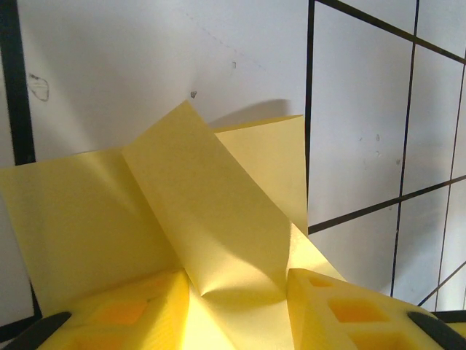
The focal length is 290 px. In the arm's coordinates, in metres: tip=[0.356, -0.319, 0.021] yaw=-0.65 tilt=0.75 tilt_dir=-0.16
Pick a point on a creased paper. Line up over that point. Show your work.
Creased paper: pixel (218, 205)
Where the gripper would land: (236, 281)
Error right in the picture ≈ -0.008 m
Error up in the picture ≈ 0.027 m
Picture right, in the arm's axes = (cos(yaw), sin(yaw)) = (cos(-0.65), sin(-0.65)) = (0.796, -0.605)
Picture up, in the arm's axes = (-sin(yaw), cos(yaw)) = (0.605, 0.796)
Move = error right × picture right + error up × picture up = -0.008 × (0.796, -0.605) + 0.027 × (0.605, 0.796) = (0.010, 0.026) m
Target = tip + move = (0.356, -0.319) + (0.010, 0.026) = (0.366, -0.293) m
Distance to move = √(0.010² + 0.026²) = 0.028 m
Lined up already (within 0.02 m)? 0.028 ≥ 0.02, so no
